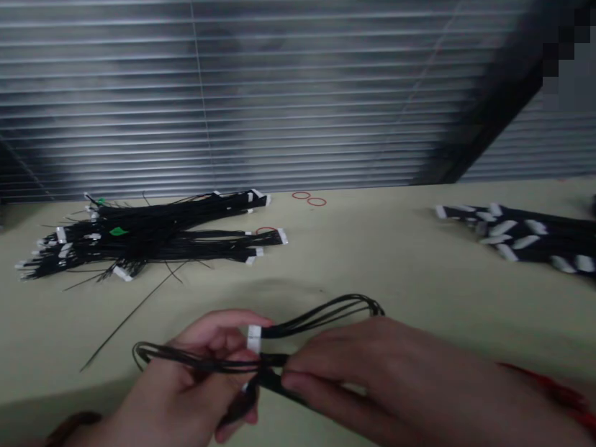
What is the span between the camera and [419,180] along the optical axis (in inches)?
23.88

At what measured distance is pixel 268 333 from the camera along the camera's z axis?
0.160 meters

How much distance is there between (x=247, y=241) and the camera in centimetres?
32.5

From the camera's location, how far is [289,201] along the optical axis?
47.7 centimetres

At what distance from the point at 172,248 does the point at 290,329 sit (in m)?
0.214

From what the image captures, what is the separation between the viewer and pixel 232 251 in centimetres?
30.8

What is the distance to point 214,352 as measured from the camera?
6.49 inches

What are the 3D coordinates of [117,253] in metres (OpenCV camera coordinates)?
(-0.242, 0.057, 0.258)

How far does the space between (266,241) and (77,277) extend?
0.257m

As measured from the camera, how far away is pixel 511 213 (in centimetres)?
43.6

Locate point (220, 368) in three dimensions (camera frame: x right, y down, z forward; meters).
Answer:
(-0.047, 0.117, 0.133)

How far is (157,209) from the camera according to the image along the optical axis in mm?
349

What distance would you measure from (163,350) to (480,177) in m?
0.751

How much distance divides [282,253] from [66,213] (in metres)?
0.415

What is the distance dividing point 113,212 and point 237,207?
0.721 feet

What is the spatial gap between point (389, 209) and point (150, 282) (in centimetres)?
43.7

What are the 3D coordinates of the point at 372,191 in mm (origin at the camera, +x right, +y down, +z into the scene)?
(150, -94, 564)

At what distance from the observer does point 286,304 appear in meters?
0.258
